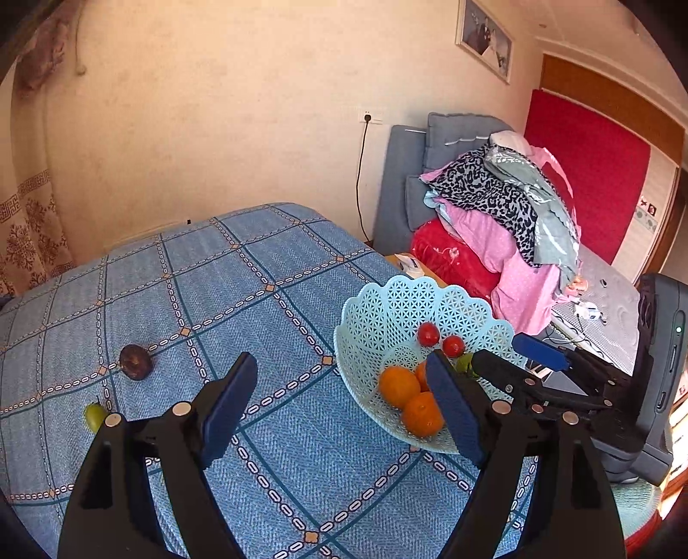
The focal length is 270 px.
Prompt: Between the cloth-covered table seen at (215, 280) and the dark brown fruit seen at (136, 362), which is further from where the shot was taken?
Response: cloth-covered table

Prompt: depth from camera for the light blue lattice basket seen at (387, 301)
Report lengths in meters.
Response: 0.307

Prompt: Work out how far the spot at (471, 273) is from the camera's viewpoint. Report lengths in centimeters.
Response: 123.9

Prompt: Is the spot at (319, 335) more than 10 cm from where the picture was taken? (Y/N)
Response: Y

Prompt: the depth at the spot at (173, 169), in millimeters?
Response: 828

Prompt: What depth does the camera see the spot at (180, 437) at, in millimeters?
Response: 57

